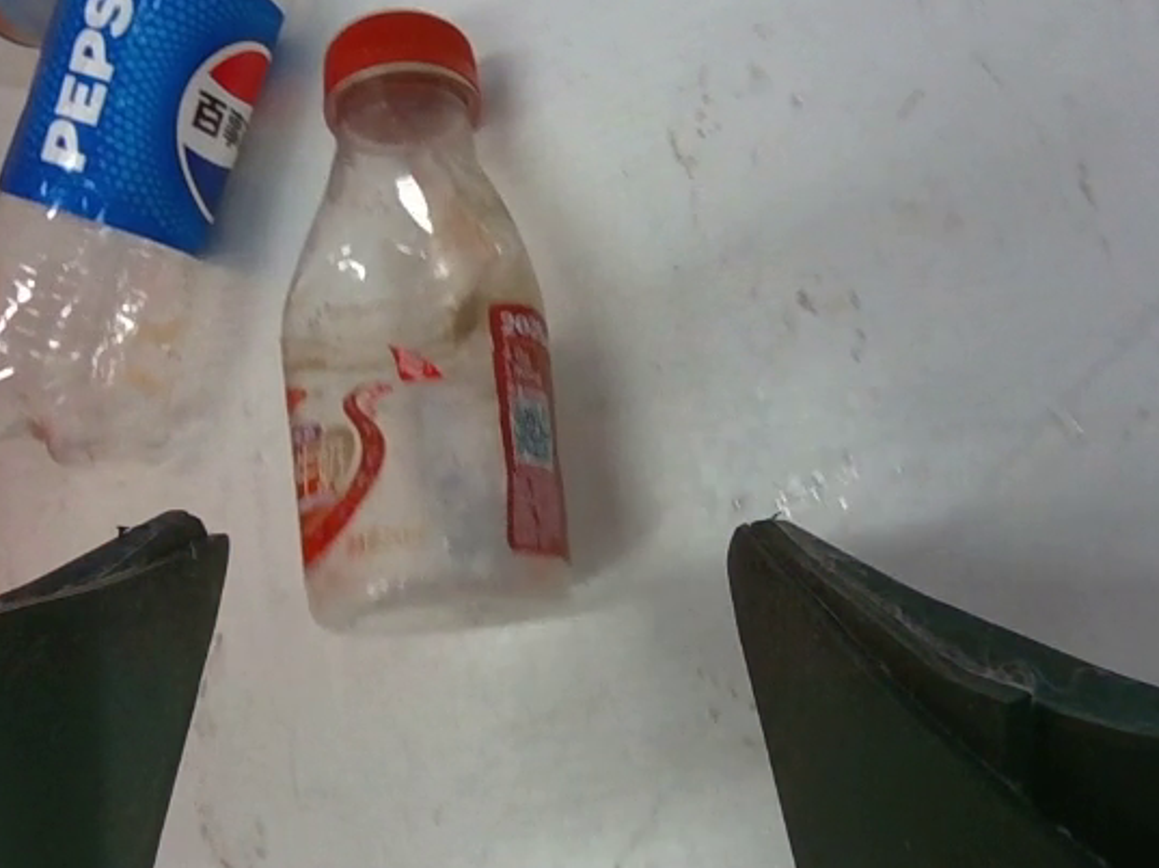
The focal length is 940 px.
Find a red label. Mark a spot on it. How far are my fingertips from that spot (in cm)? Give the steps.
Where the fingertips would meet: pixel (472, 535), depth ≈ 14.9 cm
Red label: pixel (521, 333), depth ≈ 20.3 cm
Forward = object depth - fingertip depth = 20.3 - 14.9 = 5.4 cm
Right of the fingertips ≈ 0.9 cm
Down from the fingertips ≈ -3.7 cm
Straight-line distance = √(forward² + right² + down²) = √(5.4² + 0.9² + (-3.7)²) = 6.6 cm
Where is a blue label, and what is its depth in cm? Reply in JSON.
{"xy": [152, 65], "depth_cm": 24.3}
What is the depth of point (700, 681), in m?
0.217
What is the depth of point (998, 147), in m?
0.202
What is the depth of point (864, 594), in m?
0.106
